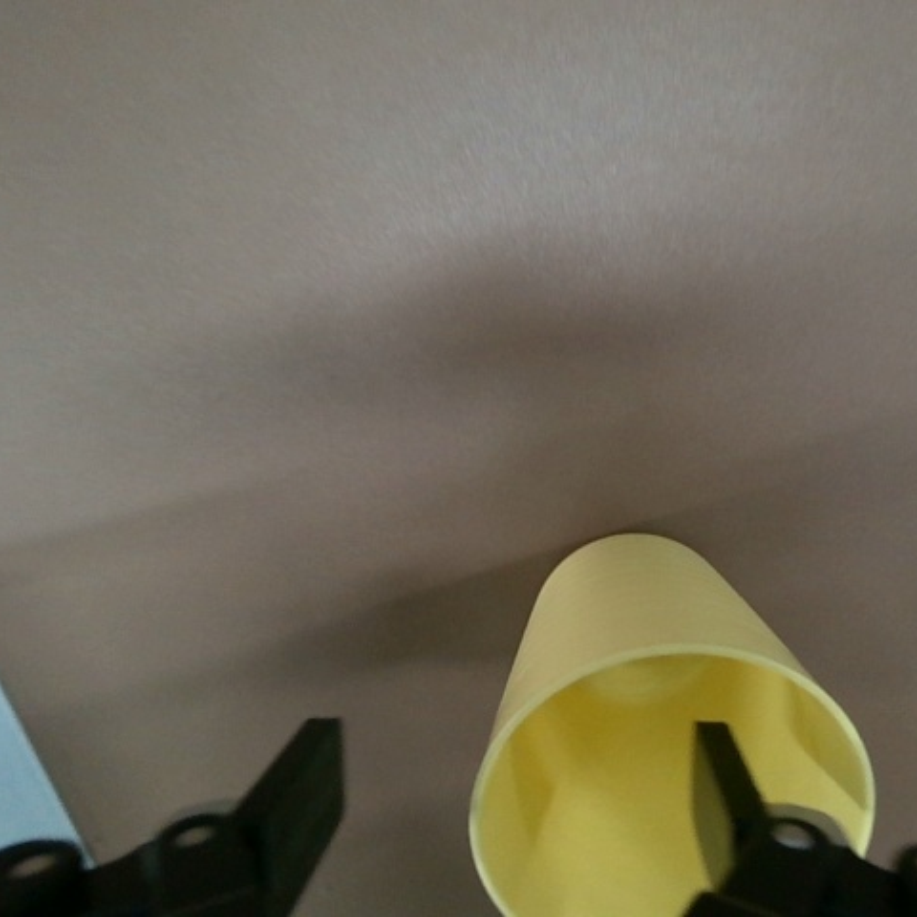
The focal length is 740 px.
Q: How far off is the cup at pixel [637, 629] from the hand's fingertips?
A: 4.7 centimeters
